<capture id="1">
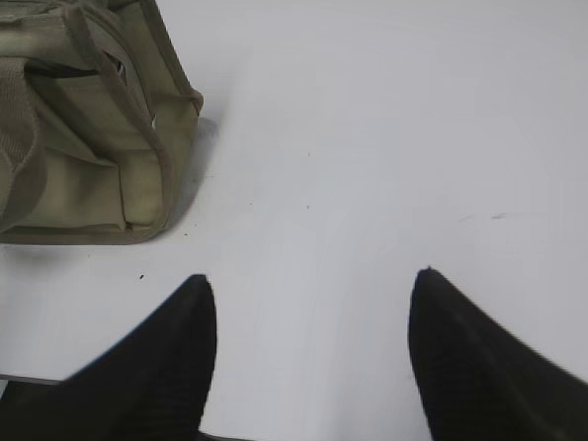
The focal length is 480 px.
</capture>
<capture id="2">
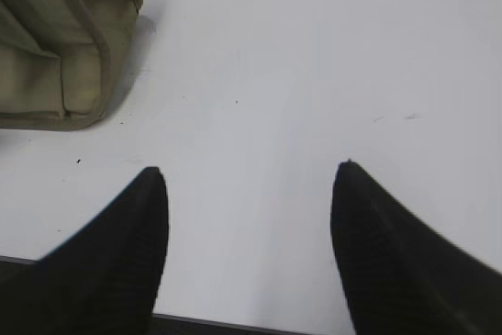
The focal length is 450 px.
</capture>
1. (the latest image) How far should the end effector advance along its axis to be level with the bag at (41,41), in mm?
273 millimetres or so.
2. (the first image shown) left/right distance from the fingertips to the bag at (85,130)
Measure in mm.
Approximately 162 millimetres to the left.
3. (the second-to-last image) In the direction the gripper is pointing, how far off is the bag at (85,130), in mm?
254 millimetres more.
